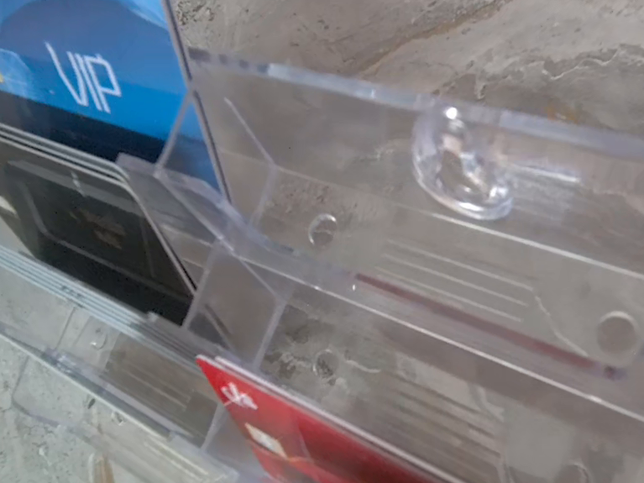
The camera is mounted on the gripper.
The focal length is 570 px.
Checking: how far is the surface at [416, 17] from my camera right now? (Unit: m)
0.217
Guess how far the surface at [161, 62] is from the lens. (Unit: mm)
137
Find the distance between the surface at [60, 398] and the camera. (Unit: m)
0.240
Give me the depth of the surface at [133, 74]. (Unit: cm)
14.2
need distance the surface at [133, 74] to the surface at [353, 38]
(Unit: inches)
4.3
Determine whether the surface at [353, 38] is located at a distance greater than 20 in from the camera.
No.
